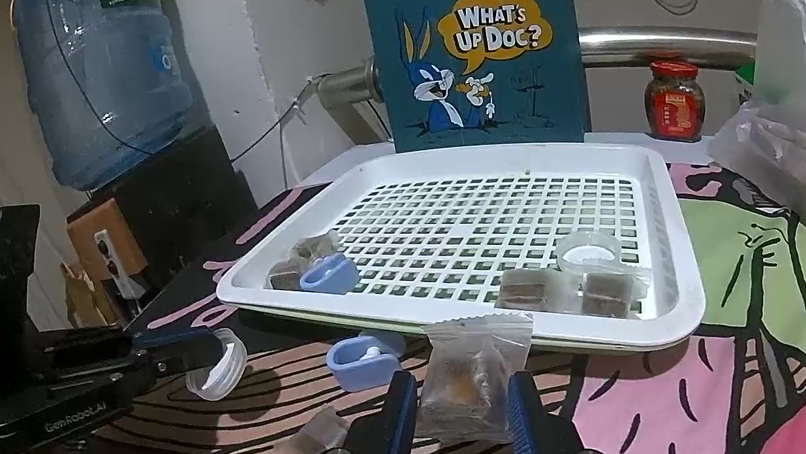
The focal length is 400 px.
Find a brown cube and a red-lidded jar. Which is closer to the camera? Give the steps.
Brown cube: pixel (473, 374), depth ~ 11.9 cm
Red-lidded jar: pixel (675, 100), depth ~ 41.3 cm
Compare the depths: 11.9 < 41.3
Closer to the camera: brown cube
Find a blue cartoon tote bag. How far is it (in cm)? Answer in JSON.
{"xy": [476, 51], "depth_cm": 44.3}
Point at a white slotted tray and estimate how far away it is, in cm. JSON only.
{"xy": [685, 299], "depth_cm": 16.7}
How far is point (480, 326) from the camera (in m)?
0.135
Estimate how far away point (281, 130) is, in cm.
54.6
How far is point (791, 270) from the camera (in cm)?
20.8
